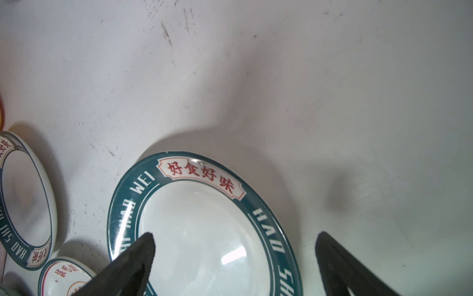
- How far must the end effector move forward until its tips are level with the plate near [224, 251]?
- 0.027 m
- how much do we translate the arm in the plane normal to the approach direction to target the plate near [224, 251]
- 0.009 m to the left, 0.052 m down
